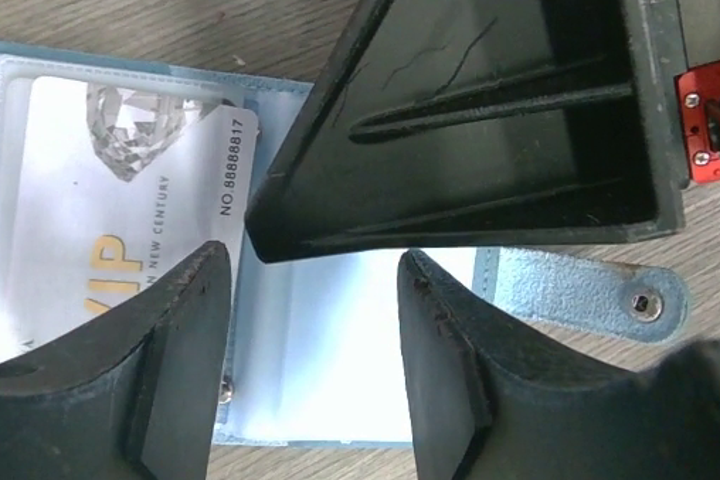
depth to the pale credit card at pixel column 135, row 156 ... 14.8 cm.
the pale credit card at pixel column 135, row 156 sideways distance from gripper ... 4.3 cm to the left.
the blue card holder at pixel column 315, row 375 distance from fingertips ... 4.1 cm.
